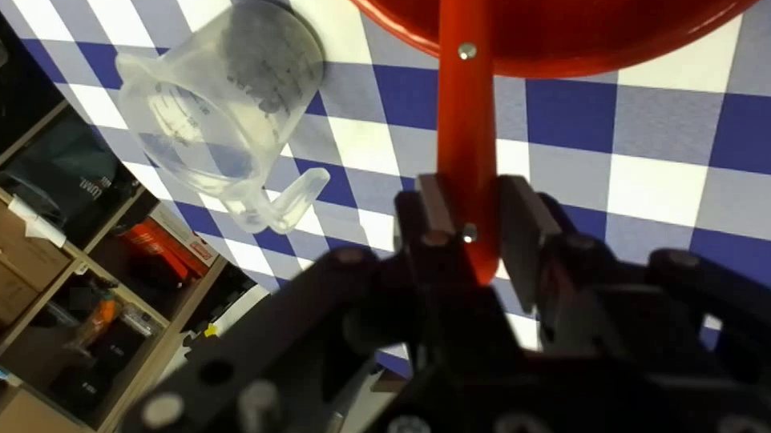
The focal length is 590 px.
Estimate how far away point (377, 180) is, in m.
0.384
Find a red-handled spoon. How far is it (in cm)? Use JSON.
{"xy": [466, 101], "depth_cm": 15.9}
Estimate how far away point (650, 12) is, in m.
0.185
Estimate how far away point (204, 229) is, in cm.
55.1
